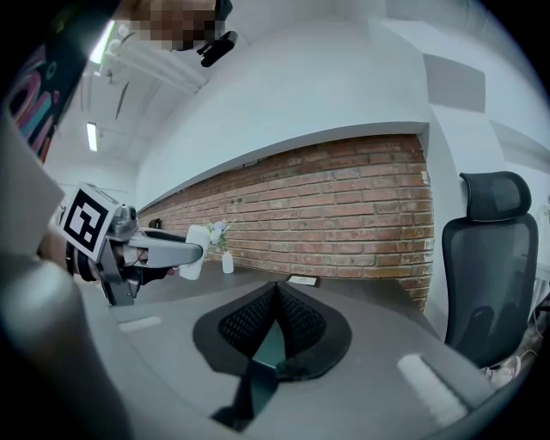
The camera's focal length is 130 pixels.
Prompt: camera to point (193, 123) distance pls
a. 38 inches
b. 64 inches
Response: a.

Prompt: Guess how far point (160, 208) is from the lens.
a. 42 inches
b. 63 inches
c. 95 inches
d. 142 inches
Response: b.

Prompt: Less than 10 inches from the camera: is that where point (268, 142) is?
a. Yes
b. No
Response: b.

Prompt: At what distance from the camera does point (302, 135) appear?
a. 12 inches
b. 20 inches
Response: b.

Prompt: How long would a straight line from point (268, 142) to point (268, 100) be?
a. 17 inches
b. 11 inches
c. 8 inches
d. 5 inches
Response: b.

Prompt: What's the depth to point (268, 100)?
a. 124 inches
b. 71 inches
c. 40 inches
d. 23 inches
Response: d.

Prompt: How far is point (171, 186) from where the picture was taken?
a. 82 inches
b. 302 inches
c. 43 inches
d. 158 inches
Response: c.

